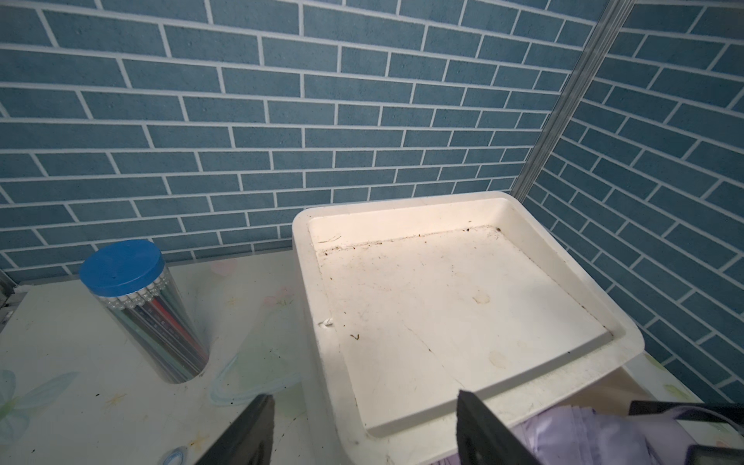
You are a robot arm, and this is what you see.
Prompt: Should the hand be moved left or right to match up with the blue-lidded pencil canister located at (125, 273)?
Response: Left

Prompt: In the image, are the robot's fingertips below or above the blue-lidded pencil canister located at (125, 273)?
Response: Below

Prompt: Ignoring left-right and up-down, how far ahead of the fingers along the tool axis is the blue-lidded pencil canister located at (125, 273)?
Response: 0.164 metres

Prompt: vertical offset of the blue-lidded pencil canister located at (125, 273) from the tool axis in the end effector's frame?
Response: Down by 0.052 metres

